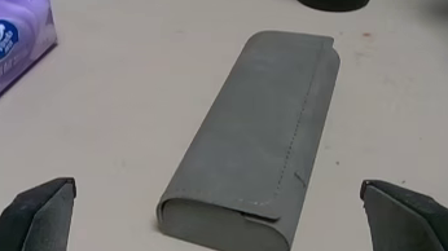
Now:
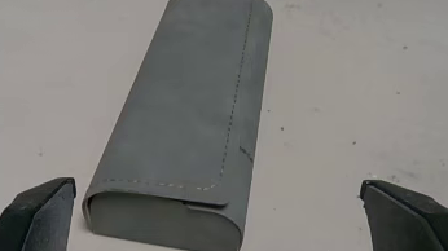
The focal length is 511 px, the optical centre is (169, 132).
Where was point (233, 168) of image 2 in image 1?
[288, 190]
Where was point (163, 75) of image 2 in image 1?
[235, 106]
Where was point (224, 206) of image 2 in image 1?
[276, 220]
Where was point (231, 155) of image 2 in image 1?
[287, 179]
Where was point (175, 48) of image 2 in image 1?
[248, 84]
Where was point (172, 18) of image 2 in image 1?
[248, 58]
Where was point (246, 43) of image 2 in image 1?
[311, 84]
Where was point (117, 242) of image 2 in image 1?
[182, 243]
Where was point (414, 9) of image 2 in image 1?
out of view
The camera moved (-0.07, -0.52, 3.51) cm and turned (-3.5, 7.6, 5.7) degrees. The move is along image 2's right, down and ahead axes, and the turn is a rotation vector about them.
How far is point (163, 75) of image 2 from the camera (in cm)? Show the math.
Match in image 1: (235, 106)
Lens distortion: small
With the camera's turn undone = (235, 106) rotated by (3.5, -7.6, -5.7) degrees = (163, 72)
Disparity in y = 72 - 75 = -3 px, too small to triangulate
Depth ~ 21.7 cm
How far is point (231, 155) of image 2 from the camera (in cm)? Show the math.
Match in image 1: (287, 179)
Lens distortion: small
With the camera's turn undone = (287, 179) rotated by (3.5, -7.6, -5.7) degrees = (220, 139)
Disparity in y = 139 - 155 = -16 px
Pixels from centre = 139 - 132 = 7 px
Depth = (focal length * move down - pixels from centre * move ahead) / disparity = (511 * (-0.52) - 7 * 3.51) / (-16) = (-265.72 - 24.57) / (-16) = -290.29 / (-16) = 18.1 cm
